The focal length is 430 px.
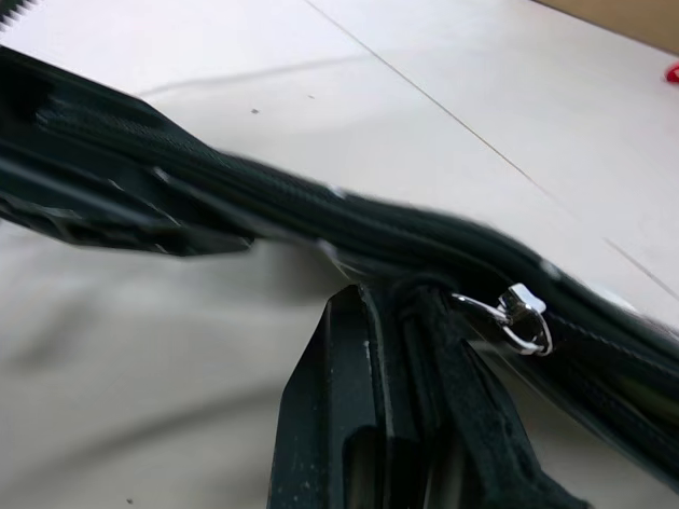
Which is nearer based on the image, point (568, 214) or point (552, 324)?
point (552, 324)

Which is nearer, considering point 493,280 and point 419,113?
point 493,280

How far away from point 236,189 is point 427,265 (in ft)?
0.13

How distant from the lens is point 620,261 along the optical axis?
20.1 centimetres

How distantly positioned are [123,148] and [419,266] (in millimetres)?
61

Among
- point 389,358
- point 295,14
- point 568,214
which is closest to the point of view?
point 389,358

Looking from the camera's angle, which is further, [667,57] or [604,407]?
[667,57]

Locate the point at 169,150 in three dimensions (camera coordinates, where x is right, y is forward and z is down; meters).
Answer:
(-0.032, 0.080, -0.020)

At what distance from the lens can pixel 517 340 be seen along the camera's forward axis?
0.08 meters

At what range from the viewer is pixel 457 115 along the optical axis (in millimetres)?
270

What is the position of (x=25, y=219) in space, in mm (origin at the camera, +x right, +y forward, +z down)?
(-63, 83, -7)

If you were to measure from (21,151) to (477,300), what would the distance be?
0.302ft

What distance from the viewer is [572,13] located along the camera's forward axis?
411mm

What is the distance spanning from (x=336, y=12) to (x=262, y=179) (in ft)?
1.12

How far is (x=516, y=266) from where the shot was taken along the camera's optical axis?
0.264 ft

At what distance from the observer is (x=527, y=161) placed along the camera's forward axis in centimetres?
24.5

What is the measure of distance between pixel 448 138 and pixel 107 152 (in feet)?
0.69

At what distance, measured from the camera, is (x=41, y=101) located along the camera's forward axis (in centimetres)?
8.7

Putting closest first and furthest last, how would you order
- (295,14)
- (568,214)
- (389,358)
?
(389,358)
(568,214)
(295,14)

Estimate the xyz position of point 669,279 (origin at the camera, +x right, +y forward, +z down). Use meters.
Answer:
(0.153, 0.196, 0.012)

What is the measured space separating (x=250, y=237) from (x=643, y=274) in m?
0.19

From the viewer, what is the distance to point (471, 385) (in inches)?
2.36

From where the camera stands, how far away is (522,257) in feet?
0.27
